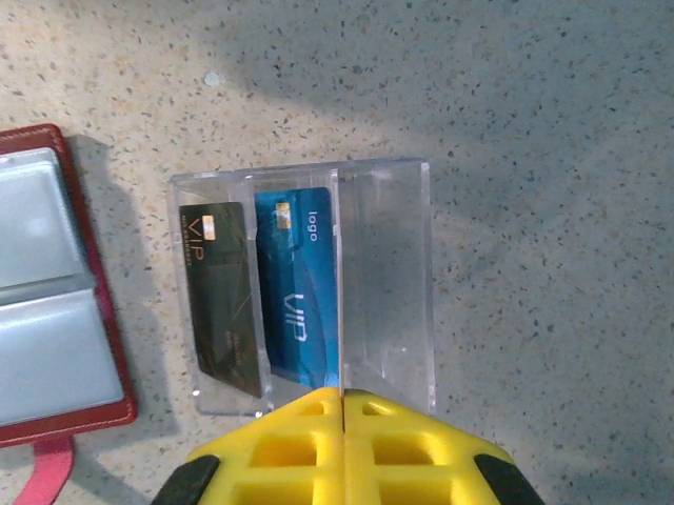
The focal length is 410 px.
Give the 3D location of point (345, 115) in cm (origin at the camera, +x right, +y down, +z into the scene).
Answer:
(0.4, -7.1, 20.5)

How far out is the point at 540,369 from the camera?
0.23 m

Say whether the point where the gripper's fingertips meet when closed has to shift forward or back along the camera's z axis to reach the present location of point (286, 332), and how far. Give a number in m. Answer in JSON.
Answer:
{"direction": "forward", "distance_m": 0.077}

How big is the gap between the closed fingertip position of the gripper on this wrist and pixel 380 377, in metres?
0.14

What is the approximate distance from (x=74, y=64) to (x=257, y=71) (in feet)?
0.29

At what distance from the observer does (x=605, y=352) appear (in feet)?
0.75

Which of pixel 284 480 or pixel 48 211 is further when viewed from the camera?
pixel 48 211

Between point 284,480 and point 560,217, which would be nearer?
point 284,480

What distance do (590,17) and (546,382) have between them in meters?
0.19

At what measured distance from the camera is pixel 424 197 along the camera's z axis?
0.21 m

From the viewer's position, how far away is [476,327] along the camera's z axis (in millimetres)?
224

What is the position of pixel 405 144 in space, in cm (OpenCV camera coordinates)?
(3.4, -5.7, 20.8)

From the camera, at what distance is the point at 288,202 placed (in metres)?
0.16

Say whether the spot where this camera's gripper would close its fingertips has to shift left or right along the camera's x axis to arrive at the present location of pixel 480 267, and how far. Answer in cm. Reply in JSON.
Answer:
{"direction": "right", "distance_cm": 7.4}

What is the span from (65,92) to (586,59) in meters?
0.26

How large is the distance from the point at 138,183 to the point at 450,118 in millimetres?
161

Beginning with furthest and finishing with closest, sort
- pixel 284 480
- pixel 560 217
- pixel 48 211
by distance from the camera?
pixel 560 217
pixel 48 211
pixel 284 480

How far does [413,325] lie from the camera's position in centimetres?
21.8

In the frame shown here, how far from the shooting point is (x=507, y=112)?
20.7 centimetres

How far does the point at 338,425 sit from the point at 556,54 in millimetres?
215

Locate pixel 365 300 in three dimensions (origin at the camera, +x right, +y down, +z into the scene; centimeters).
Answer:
(1.4, 2.3, 21.7)

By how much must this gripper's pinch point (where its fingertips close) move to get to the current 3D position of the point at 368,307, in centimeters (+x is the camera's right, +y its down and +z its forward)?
(1.4, -0.8, 12.5)

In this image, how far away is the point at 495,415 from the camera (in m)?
0.23

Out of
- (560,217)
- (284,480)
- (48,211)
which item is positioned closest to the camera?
(284,480)

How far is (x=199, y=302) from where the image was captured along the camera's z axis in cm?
18.7

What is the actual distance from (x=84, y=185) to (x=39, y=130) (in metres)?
0.03
